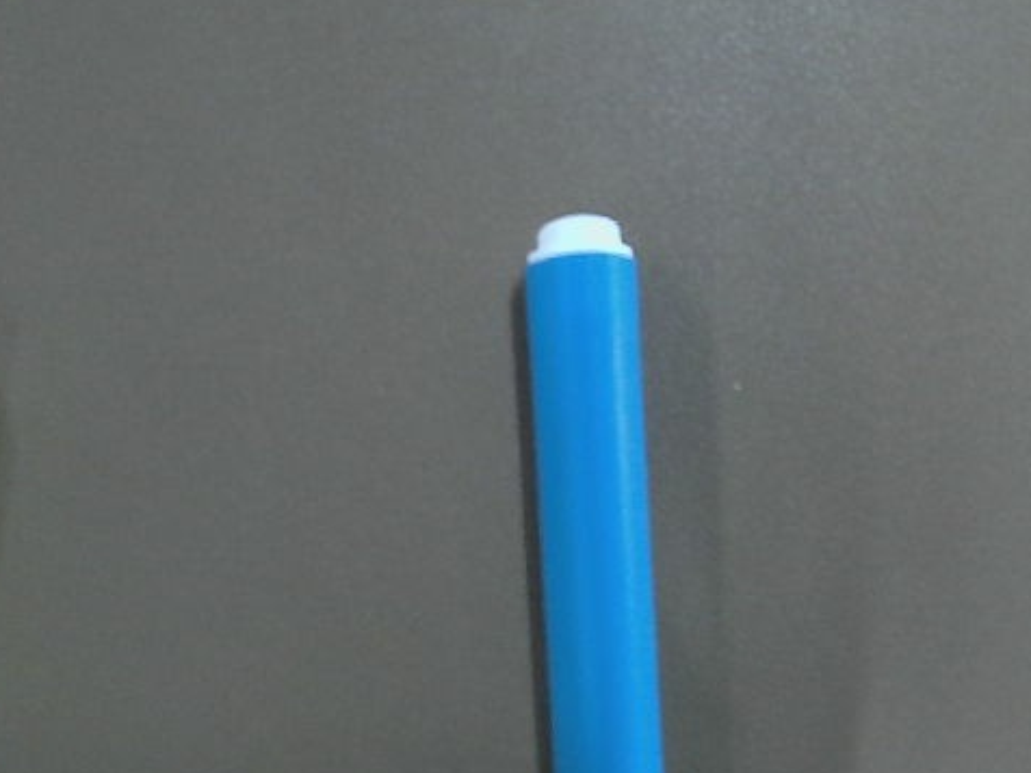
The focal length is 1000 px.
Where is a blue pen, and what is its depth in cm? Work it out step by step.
Pixel: (581, 267)
Edge pixels: (544, 590), (649, 585)
Span in pixels = √((649 − 544)² + (590 − 585)²) = 105 px
Real span ≈ 1.5 cm
Distance from the camera = focal length × real span / span in pixels = 1000 × 1.5 / 105 = 14.3 cm
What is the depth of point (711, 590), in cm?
14.8
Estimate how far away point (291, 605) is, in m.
0.146
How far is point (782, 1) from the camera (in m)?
0.149
